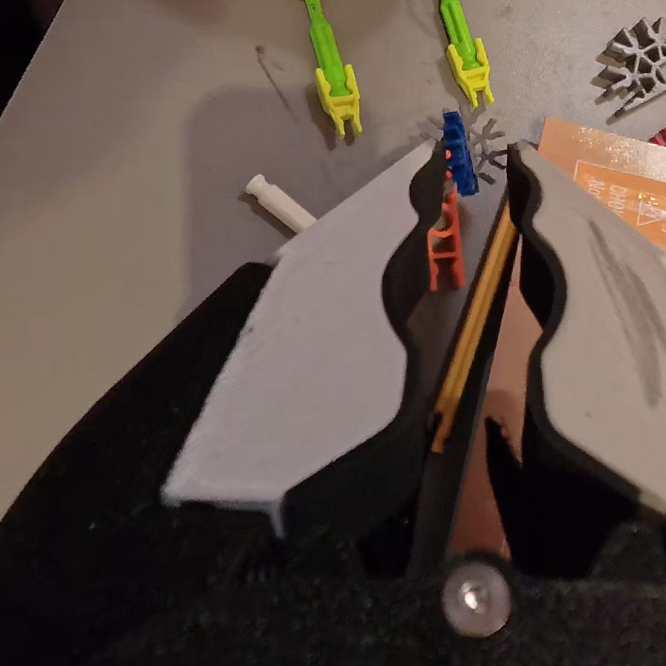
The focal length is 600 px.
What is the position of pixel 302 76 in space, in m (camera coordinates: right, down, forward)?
(-0.007, -0.073, 0.163)

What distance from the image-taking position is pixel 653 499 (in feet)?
0.202

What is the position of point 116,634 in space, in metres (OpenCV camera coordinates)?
(-0.017, 0.024, 0.065)

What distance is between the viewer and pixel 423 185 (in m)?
0.115

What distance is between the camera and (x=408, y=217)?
104 mm

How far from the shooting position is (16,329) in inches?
6.58

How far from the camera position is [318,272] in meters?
0.097

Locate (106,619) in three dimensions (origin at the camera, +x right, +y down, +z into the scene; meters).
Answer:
(-0.018, 0.024, 0.066)

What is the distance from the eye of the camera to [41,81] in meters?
0.164

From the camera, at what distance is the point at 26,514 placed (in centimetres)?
7.6

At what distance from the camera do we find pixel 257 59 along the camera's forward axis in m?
0.163

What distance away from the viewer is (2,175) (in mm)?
166
